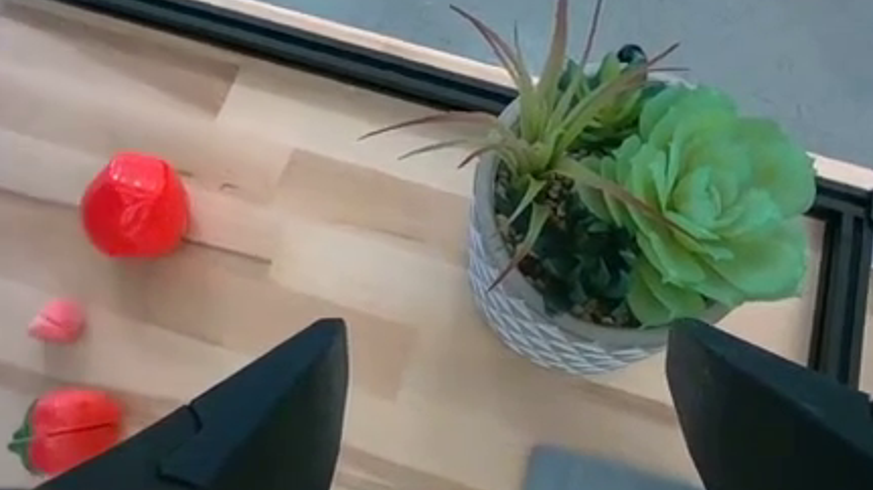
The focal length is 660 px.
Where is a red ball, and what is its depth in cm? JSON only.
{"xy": [134, 197], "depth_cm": 35.4}
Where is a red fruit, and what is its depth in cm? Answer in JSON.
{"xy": [71, 428], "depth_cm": 33.2}
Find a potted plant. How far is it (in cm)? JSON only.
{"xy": [572, 286], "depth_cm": 26.0}
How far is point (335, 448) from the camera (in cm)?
9.5
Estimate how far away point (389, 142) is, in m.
0.425
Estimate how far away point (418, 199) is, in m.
0.414
